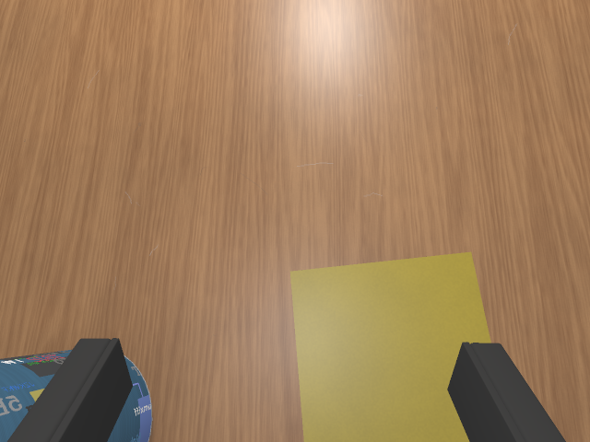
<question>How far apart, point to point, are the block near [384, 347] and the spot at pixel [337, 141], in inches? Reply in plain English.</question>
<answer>The block near [384, 347] and the spot at pixel [337, 141] sit about 5.0 inches from each other.</answer>
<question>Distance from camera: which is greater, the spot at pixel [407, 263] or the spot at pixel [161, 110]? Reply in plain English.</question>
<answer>Comparing the spot at pixel [161, 110] and the spot at pixel [407, 263], the more distant object is the spot at pixel [161, 110].</answer>
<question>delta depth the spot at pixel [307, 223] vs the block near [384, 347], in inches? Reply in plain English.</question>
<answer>The offset in depth of the spot at pixel [307, 223] relative to the block near [384, 347] is 3.2 inches.</answer>
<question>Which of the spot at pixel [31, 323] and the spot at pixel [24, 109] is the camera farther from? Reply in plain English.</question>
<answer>Between the spot at pixel [31, 323] and the spot at pixel [24, 109], the object deeper in the scene is the spot at pixel [24, 109].</answer>
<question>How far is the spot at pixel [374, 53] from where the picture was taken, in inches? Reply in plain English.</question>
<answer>The camera is separated from the spot at pixel [374, 53] by 8.6 inches.</answer>
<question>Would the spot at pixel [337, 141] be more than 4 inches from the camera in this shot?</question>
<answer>yes</answer>
